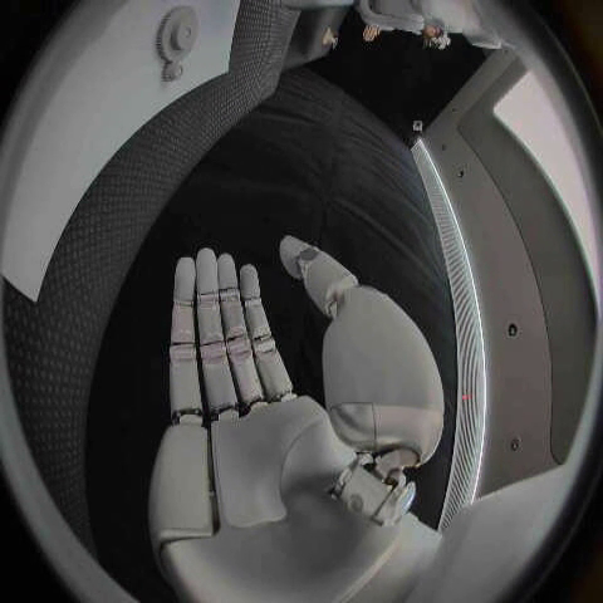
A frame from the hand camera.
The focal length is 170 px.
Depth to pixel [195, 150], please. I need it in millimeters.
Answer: 244 millimetres
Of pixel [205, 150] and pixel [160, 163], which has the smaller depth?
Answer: pixel [160, 163]
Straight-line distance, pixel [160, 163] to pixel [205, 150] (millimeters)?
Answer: 147 millimetres
